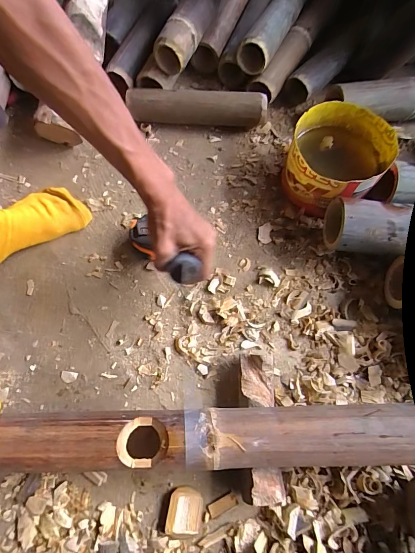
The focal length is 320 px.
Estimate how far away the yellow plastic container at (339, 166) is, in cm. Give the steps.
Edge pixels: (285, 159), (396, 159)
Actual span ≈ 18.0 cm
Span in the image = 396 − 285 = 111 px
Depth = focal length × actual span ÷ span in the image = 320 × 18.0 ÷ 111 = 51.9 cm
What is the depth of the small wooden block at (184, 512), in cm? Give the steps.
Edge pixels: (184, 486), (184, 538)
Actual span ≈ 6.1 cm
Span in the image = 538 − 486 = 52 px
Depth = focal length × actual span ÷ span in the image = 320 × 6.1 ÷ 52 = 37.5 cm
